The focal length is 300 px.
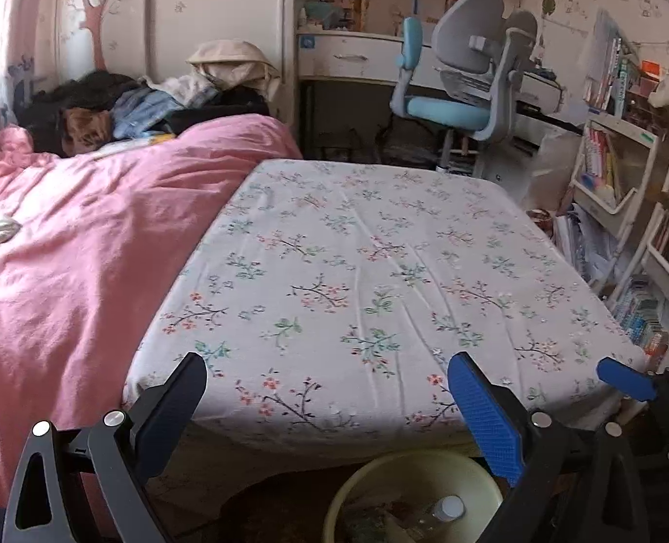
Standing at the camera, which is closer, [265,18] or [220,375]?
[220,375]

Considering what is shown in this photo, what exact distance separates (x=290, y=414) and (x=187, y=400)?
10.7 cm

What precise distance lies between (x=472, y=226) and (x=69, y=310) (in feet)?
1.64

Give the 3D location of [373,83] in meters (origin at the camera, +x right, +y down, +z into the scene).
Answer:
(0.160, -0.749, 1.024)

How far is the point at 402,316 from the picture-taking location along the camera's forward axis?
0.26m

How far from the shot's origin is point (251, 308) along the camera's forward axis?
0.820 feet

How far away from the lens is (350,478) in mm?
278

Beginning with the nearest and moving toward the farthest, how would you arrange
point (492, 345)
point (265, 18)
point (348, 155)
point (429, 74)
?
point (492, 345) → point (265, 18) → point (429, 74) → point (348, 155)

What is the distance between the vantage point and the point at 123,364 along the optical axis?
0.626 feet

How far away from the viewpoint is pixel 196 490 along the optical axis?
23.9 centimetres

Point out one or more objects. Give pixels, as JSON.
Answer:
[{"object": "rumpled pink duvet", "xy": [59, 257]}]

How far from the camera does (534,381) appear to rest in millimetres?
194

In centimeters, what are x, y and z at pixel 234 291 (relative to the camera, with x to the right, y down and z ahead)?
(-9.2, 1.8, 26.6)

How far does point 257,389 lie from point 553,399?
0.770 feet

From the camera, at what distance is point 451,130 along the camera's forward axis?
37.74 inches

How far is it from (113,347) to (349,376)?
0.19m

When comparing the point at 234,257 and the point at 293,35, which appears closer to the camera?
the point at 234,257

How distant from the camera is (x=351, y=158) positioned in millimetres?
1422
